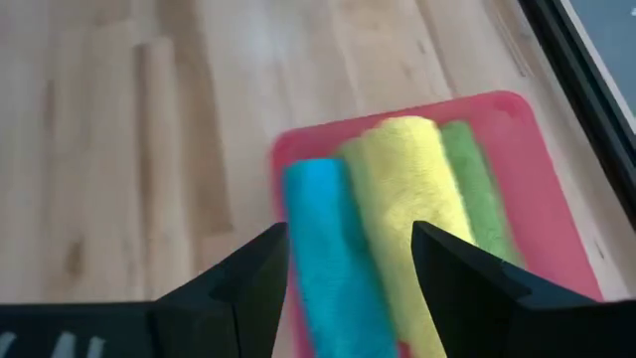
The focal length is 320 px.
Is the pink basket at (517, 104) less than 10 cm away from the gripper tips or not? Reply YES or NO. NO
